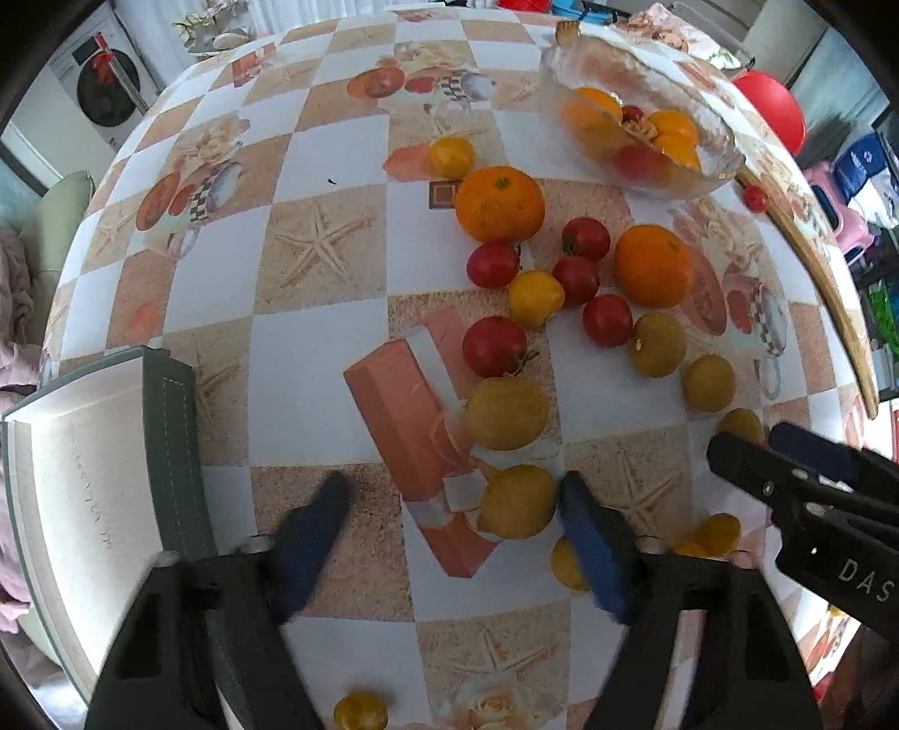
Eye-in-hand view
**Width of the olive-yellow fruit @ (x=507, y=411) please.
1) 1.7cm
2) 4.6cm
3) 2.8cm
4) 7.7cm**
3

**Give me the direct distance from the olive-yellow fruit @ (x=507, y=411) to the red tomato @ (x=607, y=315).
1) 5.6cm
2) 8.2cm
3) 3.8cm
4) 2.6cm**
1

